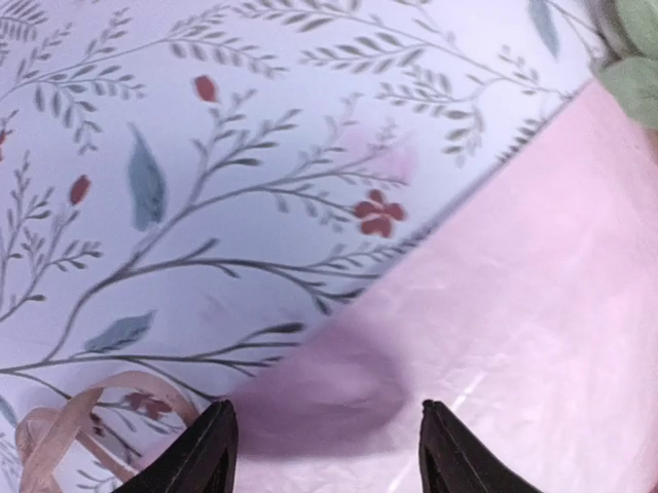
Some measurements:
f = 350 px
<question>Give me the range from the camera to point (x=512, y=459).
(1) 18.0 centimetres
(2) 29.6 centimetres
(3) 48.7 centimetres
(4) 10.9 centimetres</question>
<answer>(4) 10.9 centimetres</answer>
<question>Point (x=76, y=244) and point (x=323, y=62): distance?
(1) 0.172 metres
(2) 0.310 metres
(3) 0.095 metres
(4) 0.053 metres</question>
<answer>(3) 0.095 metres</answer>
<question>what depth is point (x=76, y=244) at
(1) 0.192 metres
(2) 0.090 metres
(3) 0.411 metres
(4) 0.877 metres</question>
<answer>(2) 0.090 metres</answer>
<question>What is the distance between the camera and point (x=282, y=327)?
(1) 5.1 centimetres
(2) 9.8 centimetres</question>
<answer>(2) 9.8 centimetres</answer>
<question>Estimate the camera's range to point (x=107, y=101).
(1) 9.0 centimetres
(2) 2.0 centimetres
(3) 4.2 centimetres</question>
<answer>(1) 9.0 centimetres</answer>
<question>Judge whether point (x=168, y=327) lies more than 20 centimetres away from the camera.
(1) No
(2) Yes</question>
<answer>(1) No</answer>
